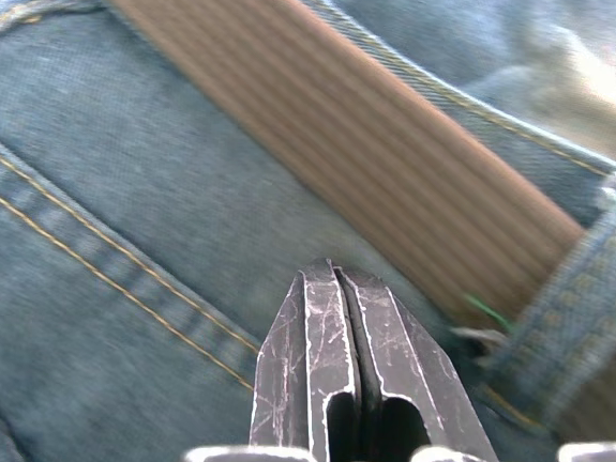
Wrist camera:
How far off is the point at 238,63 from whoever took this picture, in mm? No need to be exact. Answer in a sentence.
From the viewpoint of this photo, the point at 238,63 is 105 millimetres away.

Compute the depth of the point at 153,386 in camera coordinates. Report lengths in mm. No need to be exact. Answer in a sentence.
The point at 153,386 sits 98 millimetres from the camera.

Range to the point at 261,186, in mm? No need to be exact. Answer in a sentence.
The z-distance from the camera to the point at 261,186 is 107 millimetres.

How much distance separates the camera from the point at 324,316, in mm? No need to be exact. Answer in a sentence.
Relative to the camera, the point at 324,316 sits at a depth of 70 millimetres.

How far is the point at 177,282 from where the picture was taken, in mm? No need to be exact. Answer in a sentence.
The depth of the point at 177,282 is 103 millimetres.

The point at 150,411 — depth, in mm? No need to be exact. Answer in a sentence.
The point at 150,411 lies at roughly 97 millimetres from the camera.

